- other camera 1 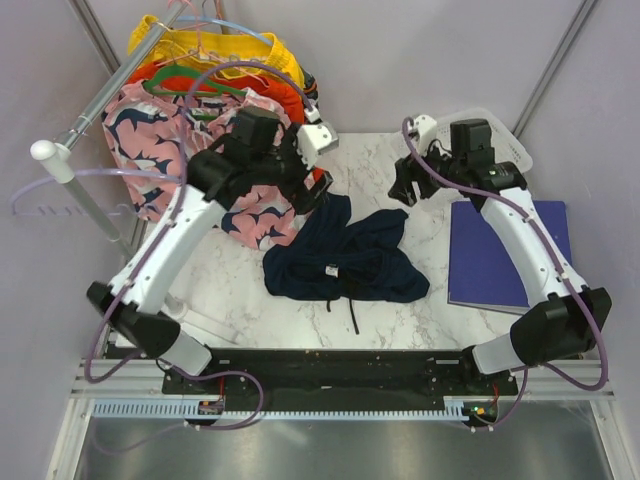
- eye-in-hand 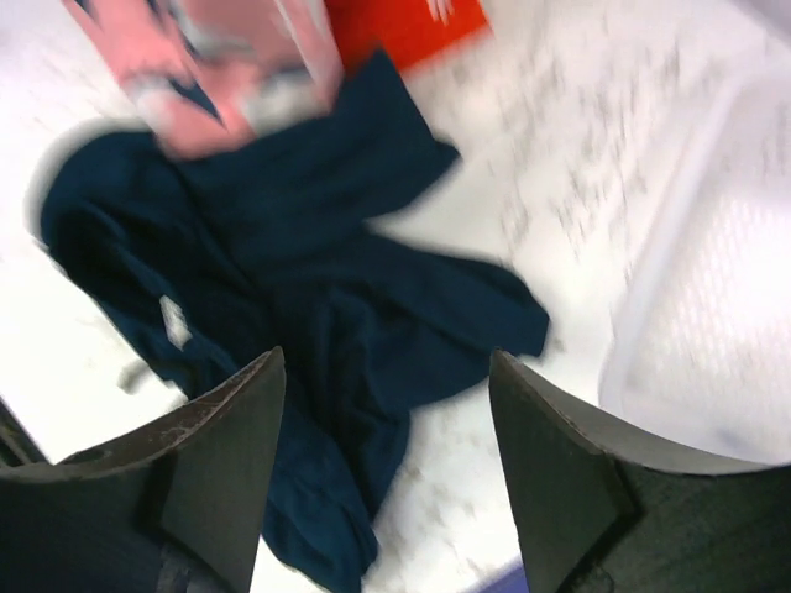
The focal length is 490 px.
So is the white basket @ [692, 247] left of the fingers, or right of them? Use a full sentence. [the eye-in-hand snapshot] For alignment with the white basket @ [692, 247], the direction of travel is right.
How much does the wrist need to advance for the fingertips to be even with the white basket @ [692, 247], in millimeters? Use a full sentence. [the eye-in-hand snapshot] Ignoring sideways offset, the white basket @ [692, 247] is ahead of the fingertips along the approach axis by 201mm.
